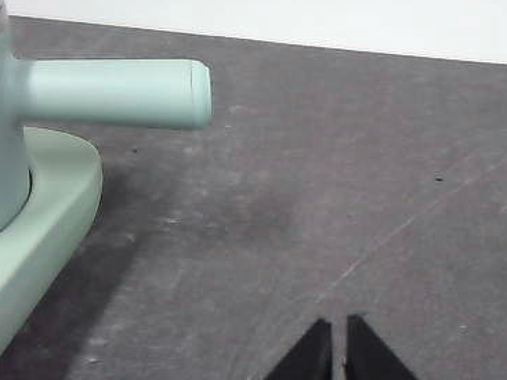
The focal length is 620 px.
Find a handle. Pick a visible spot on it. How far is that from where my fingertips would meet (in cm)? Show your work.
Where the fingertips would meet: at (340, 339), depth ≈ 12.3 cm
Handle: at (123, 91), depth ≈ 26.7 cm
Forward = object depth - fingertip depth = 26.7 - 12.3 = 14.4 cm
Right of the fingertips ≈ -9.2 cm
Down from the fingertips ≈ -7.2 cm
Total distance = √(forward² + right² + down²) = √(14.4² + (-9.2)² + (-7.2)²) = 18.5 cm
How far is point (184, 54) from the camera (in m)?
0.657
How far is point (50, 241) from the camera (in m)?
0.279
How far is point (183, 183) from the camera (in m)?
0.432
